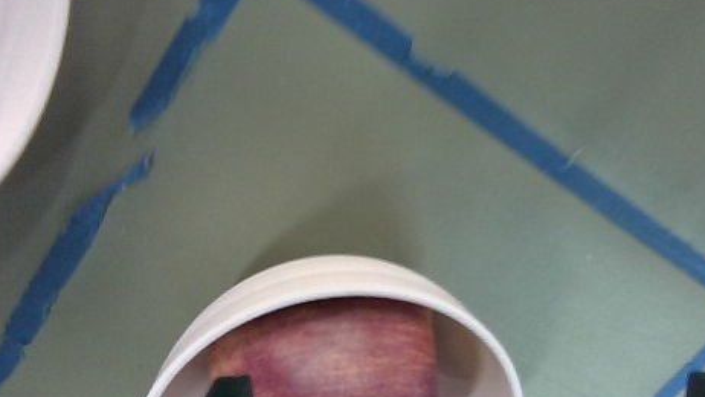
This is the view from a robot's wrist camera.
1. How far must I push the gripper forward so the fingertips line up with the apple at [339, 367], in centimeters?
2.9 cm
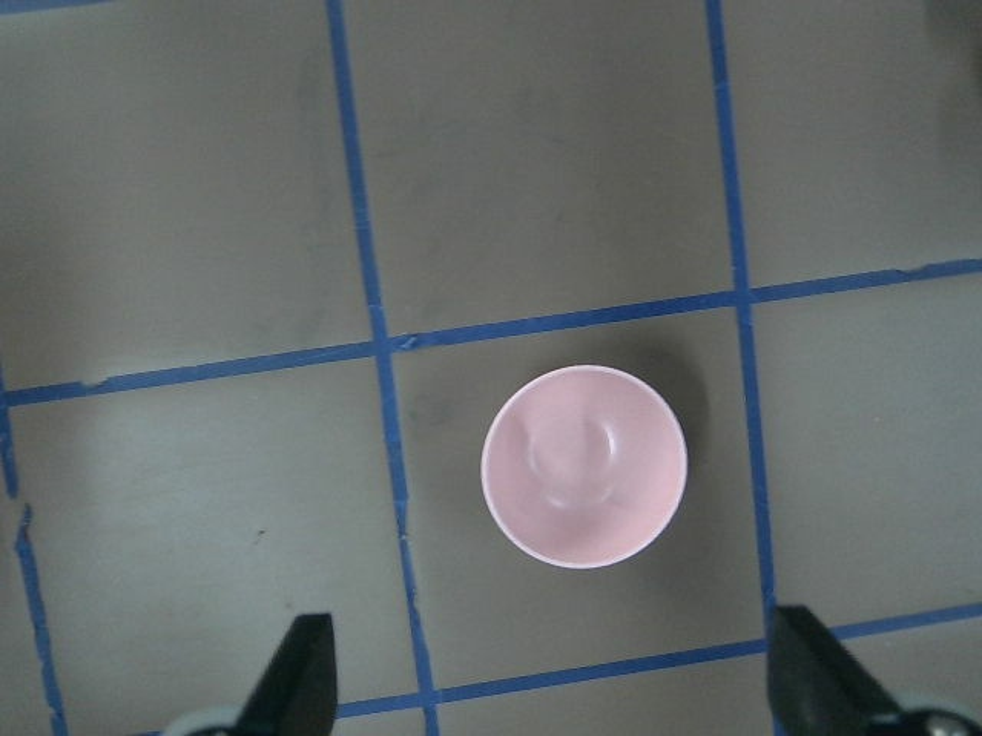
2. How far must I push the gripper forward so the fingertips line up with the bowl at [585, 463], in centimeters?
30.1 cm
